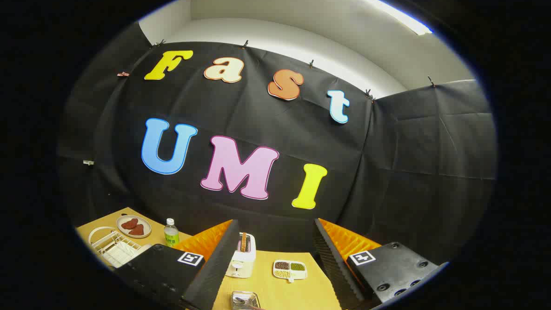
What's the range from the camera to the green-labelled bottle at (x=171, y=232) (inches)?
15.0in.
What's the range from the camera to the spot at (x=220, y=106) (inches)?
28.0in.
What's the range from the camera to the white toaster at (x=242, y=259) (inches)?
14.3in.
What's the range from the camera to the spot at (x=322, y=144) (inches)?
33.5in.
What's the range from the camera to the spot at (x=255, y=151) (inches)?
29.3in.
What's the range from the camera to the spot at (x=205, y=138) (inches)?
27.1in.
